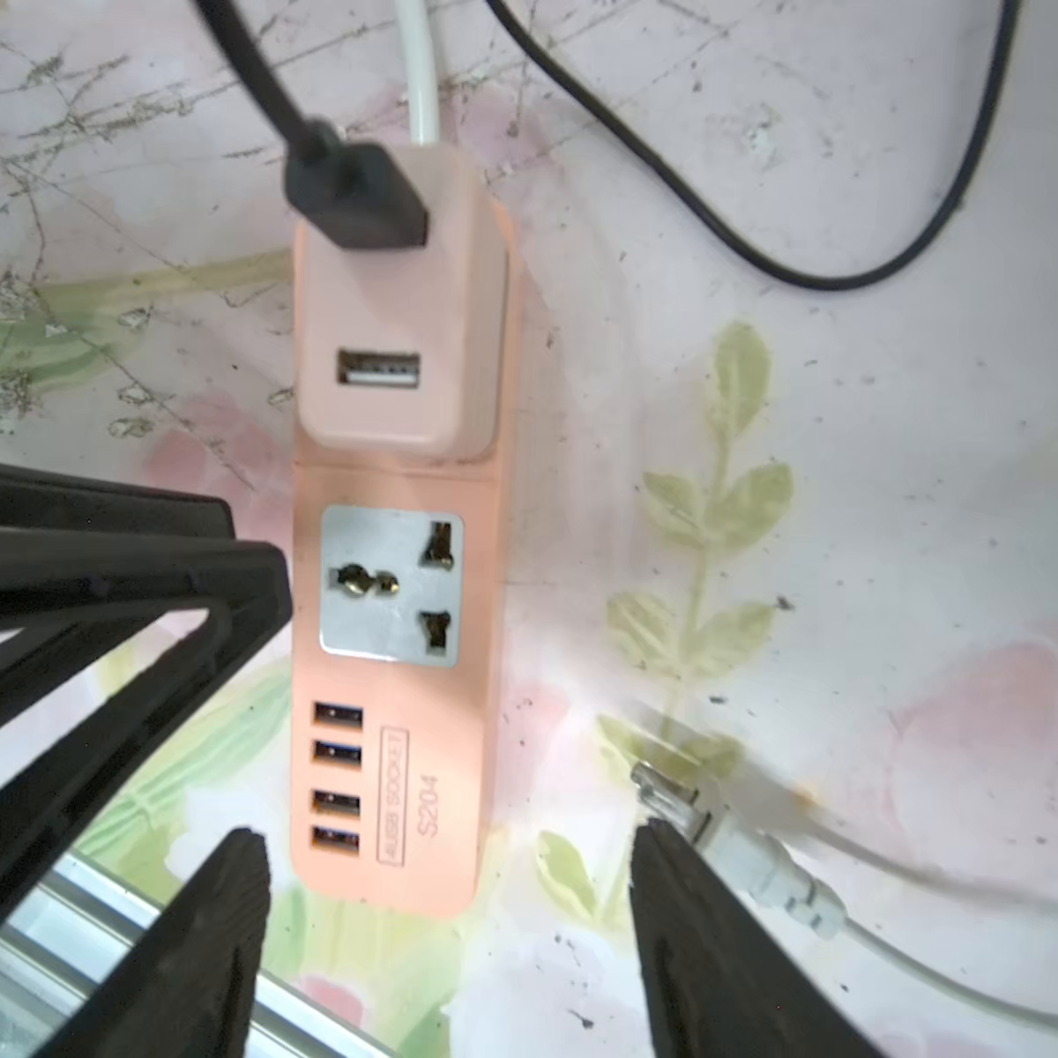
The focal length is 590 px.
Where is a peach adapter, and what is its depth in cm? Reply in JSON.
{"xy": [407, 321], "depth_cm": 8.3}
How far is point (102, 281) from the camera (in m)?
0.175
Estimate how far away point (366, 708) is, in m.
0.144
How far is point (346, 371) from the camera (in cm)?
8.7
